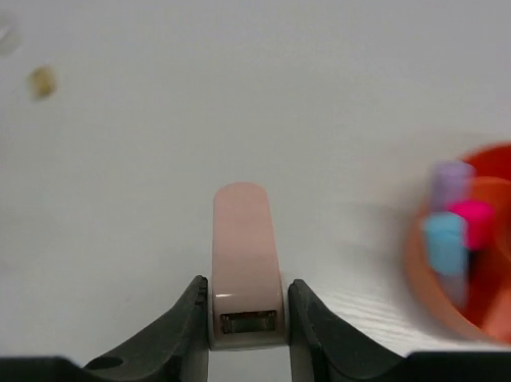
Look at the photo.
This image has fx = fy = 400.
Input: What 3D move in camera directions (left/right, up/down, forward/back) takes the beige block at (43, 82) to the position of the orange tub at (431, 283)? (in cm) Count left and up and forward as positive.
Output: (-38.5, -21.5, -18.8)
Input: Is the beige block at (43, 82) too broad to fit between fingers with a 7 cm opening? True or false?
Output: false
